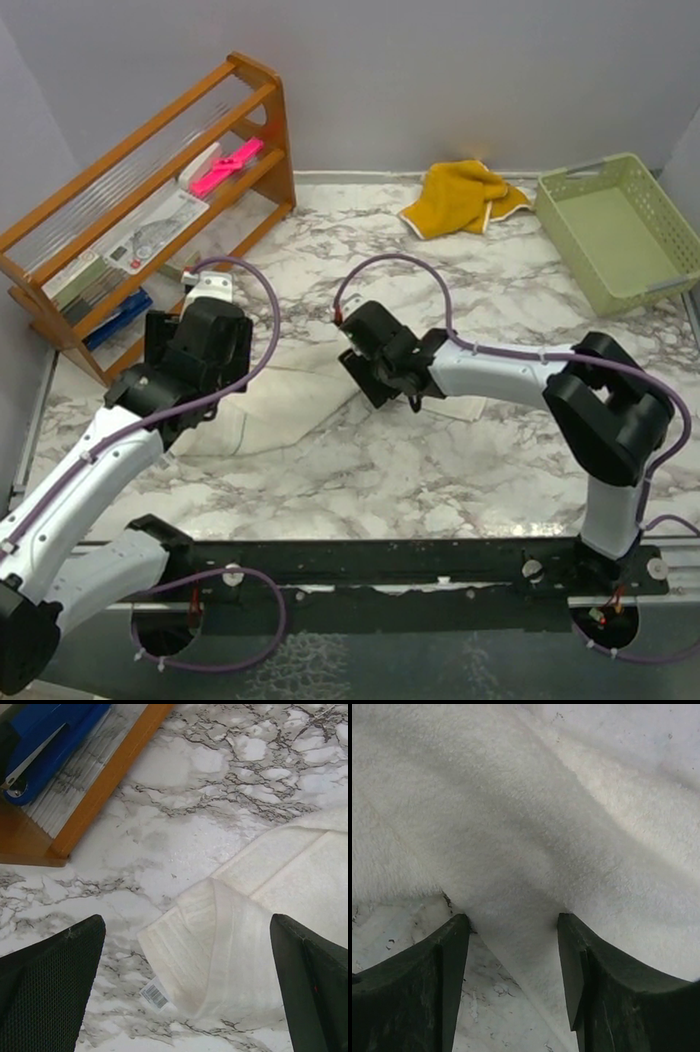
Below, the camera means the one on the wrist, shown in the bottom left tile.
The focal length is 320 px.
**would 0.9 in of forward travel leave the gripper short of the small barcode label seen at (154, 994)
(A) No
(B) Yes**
(B)

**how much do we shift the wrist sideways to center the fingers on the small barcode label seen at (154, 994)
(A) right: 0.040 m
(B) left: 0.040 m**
(B)

